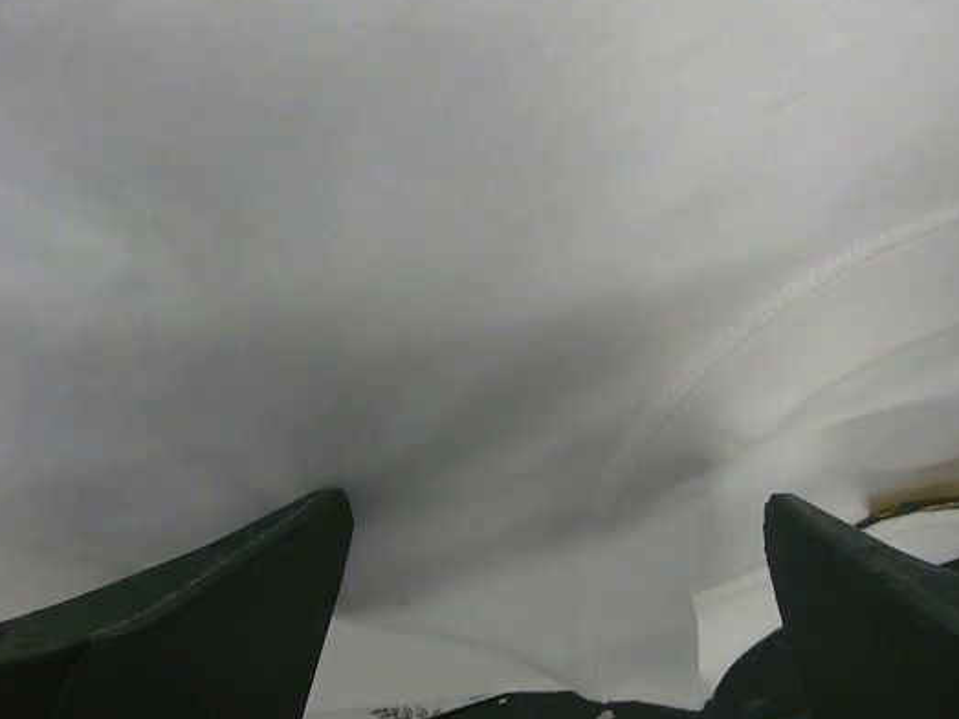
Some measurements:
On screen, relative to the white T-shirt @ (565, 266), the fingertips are lower.
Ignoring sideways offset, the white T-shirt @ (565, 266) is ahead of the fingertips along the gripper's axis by 2 centimeters.
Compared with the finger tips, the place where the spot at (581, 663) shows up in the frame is lower.
